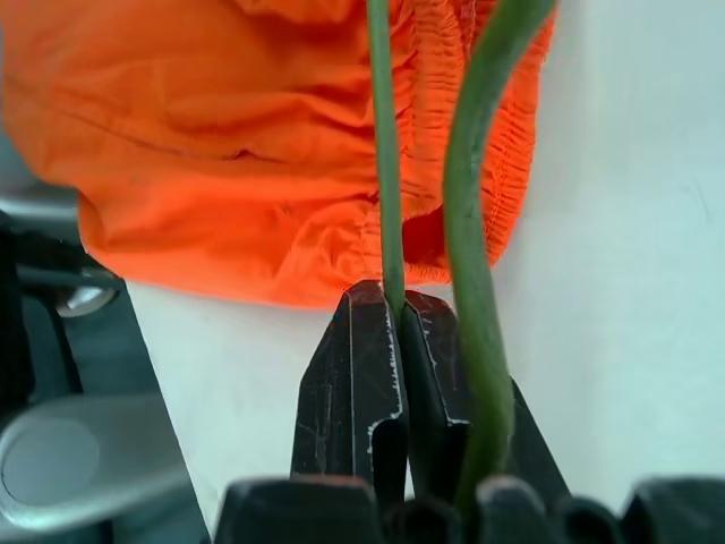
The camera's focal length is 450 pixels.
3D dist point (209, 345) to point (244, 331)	1.8 cm
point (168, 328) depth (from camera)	21.2 cm
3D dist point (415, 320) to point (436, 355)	0.9 cm
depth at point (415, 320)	7.3 cm
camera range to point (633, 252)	19.1 cm
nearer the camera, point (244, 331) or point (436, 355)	Point (436, 355)
